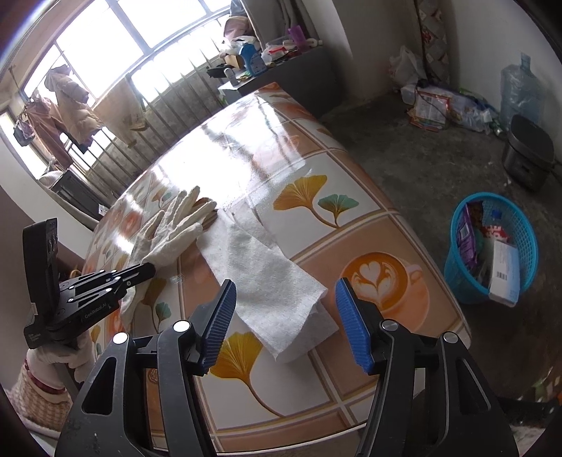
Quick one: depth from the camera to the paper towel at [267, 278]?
Around 14.7 cm.

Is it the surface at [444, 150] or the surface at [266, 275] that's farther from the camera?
The surface at [444, 150].

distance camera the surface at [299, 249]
Around 15.8 cm.

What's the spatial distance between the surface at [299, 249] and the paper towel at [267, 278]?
Around 3.2 cm.

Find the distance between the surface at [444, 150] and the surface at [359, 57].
Around 68.1 cm.

